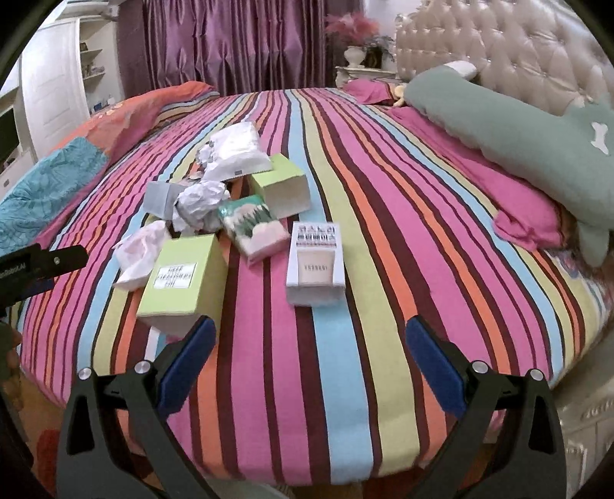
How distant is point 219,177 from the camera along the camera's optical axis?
0.270 metres

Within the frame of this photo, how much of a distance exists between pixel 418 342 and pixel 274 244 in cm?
16.7

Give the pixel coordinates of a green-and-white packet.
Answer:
(253,227)

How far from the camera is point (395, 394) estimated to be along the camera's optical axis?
5.78 inches

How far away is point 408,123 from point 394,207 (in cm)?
49.0

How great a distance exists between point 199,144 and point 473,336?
2.108ft

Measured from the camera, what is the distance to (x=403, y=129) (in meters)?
0.570

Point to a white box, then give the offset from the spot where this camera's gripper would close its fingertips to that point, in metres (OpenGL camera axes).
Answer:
(316, 263), offset (0.002, 0.027, -0.067)

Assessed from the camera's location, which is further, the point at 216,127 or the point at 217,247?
the point at 216,127

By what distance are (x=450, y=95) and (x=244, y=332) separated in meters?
0.692

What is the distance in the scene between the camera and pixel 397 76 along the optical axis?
1196mm

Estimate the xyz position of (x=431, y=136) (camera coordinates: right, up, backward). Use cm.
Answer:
(31.7, 30.5, -51.0)

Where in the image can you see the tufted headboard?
[537,50]

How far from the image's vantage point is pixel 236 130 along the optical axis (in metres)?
0.276

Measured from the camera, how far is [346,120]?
1.993 feet

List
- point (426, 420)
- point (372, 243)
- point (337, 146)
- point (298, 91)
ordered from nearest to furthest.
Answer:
1. point (426, 420)
2. point (372, 243)
3. point (337, 146)
4. point (298, 91)

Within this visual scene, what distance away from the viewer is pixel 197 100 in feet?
3.152

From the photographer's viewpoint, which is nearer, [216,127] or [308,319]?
[308,319]

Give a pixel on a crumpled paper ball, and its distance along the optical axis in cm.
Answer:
[200,202], 22.4 cm

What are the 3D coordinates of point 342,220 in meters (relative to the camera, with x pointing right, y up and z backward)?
(0.037, 0.037, -0.280)

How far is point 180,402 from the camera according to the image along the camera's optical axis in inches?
2.50

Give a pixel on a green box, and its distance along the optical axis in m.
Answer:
[179,282], 0.159 m

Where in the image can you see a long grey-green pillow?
(510, 131)
